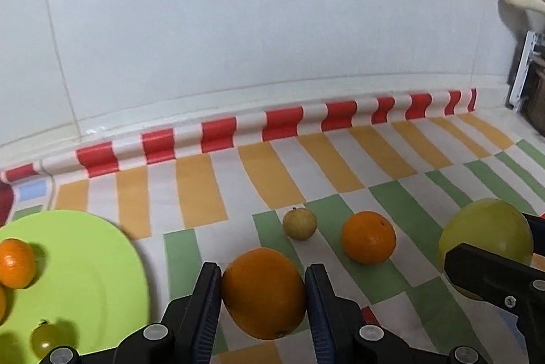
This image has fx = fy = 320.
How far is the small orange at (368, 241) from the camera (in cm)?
23.5
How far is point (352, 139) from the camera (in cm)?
37.6
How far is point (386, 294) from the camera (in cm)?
21.5
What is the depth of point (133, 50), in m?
0.281
